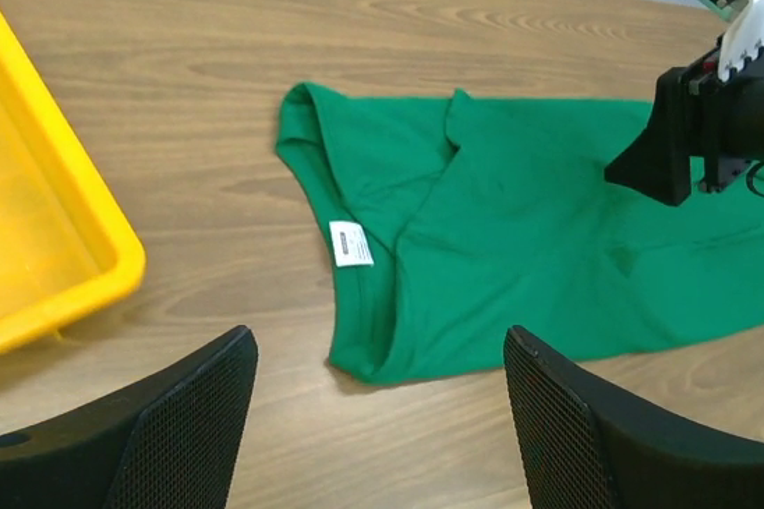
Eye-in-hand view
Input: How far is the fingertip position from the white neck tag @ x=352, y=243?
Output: 234 mm
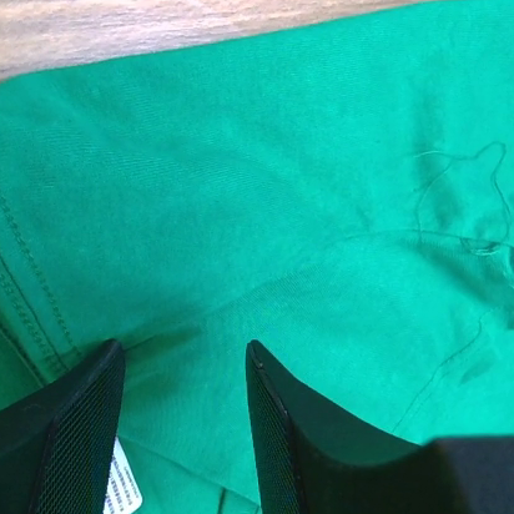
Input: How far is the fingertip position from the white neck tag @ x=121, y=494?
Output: 55 mm
